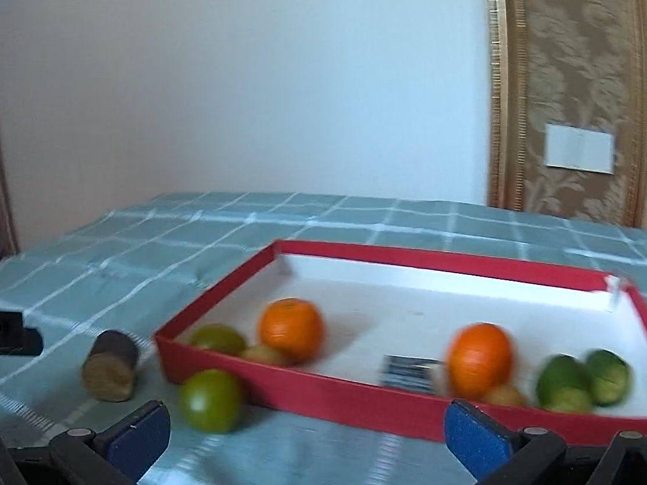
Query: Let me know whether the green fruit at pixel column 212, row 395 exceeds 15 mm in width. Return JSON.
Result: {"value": true}
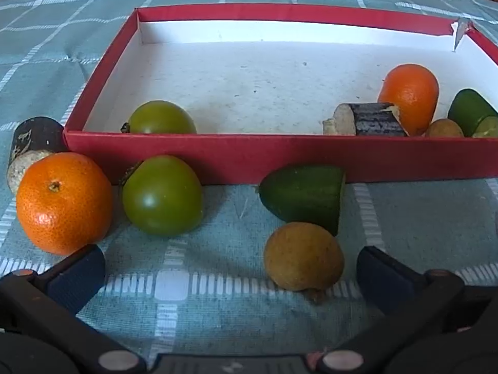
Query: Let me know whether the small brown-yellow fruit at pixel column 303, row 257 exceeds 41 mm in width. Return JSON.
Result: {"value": false}
